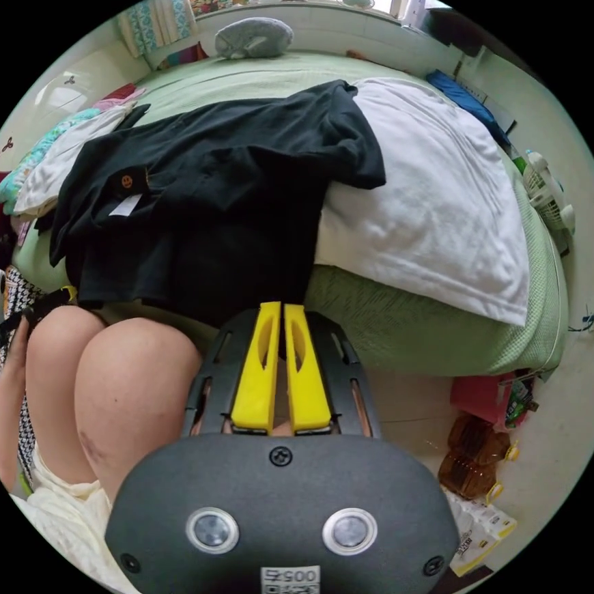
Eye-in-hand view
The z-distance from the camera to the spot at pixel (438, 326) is 19.0 centimeters.
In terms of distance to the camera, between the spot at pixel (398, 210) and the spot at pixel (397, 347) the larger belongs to the spot at pixel (397, 347).
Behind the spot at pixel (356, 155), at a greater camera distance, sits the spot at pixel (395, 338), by 9.1 centimeters.
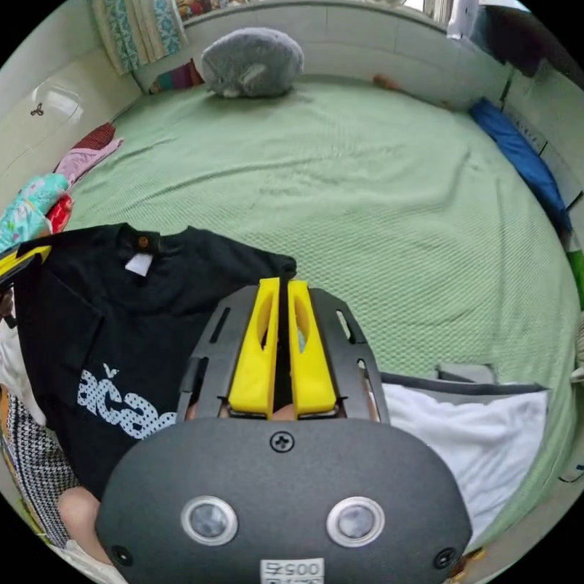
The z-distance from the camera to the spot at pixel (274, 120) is 49.7 centimeters.
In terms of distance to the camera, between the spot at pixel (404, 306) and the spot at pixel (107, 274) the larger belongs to the spot at pixel (107, 274).
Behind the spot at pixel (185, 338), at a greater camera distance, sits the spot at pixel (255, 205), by 7.6 centimeters.
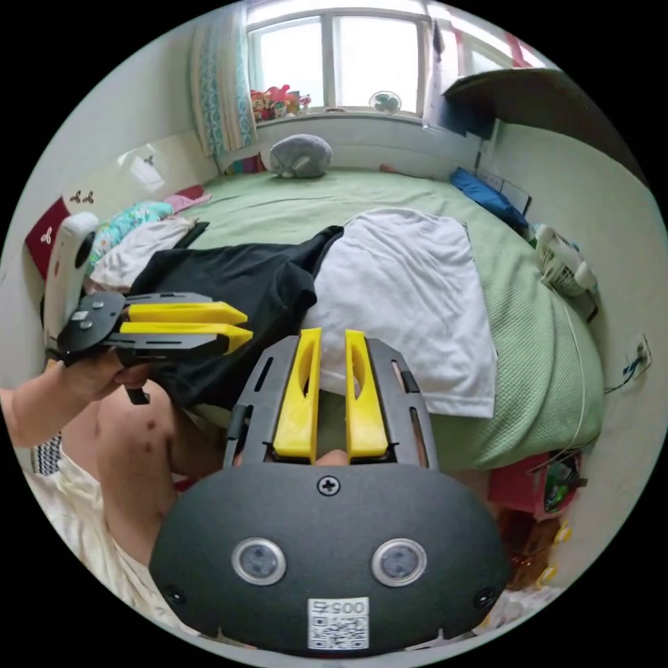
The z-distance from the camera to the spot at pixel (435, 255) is 30.1 centimeters.
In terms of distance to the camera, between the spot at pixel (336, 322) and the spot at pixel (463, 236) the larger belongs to the spot at pixel (463, 236).
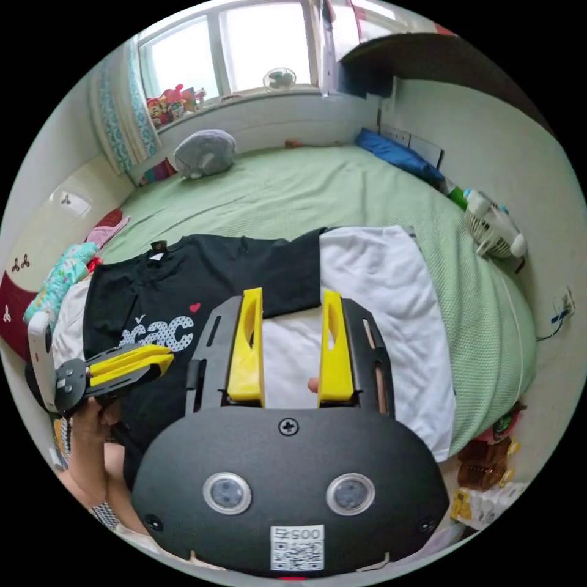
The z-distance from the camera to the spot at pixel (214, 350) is 7.4 centimeters.
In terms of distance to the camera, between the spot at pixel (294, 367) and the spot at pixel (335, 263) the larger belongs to the spot at pixel (335, 263).
